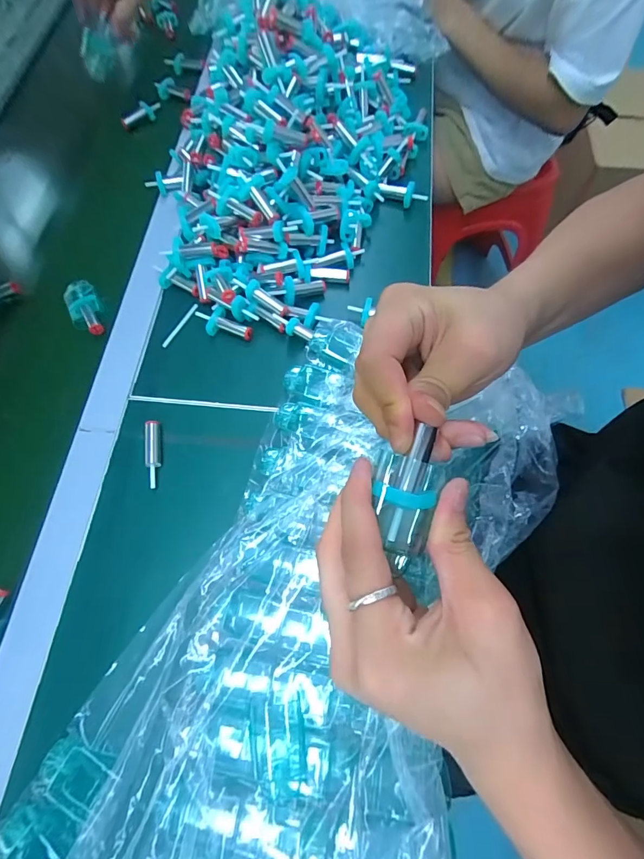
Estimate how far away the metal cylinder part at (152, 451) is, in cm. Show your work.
Opposite edges: (153, 420), (153, 490)
Actual span: about 6.5 cm
Span in the image = 490 - 420 = 70 px
Focal length: about 400 px
Depth = focal length * actual span / span in the image = 400 * 6.5 / 70 = 37.1 cm
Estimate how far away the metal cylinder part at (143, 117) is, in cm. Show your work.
Opposite edges: (121, 123), (161, 106)
Actual span: about 6.3 cm
Span in the image = sqrt((161 - 121)^2 + (123 - 106)^2) = 43 px
Depth = focal length * actual span / span in the image = 400 * 6.3 / 43 = 58.6 cm
